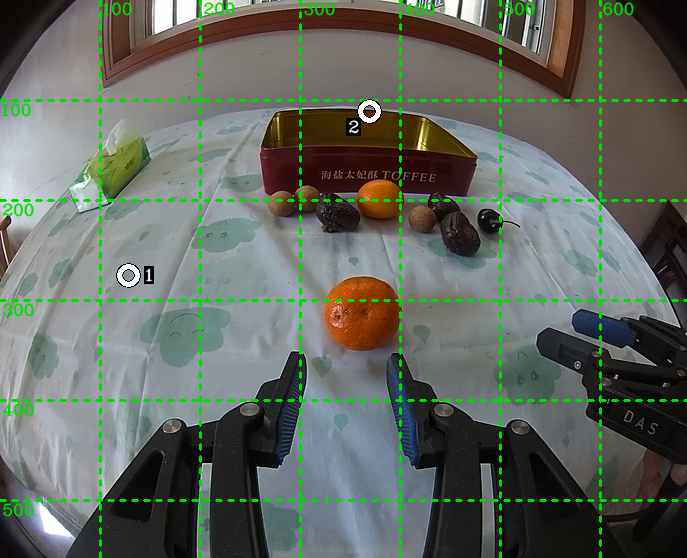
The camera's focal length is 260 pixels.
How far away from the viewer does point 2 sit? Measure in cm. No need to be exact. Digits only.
34
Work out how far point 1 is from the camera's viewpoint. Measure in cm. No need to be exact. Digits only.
18
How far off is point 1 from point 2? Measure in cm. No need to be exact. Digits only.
38
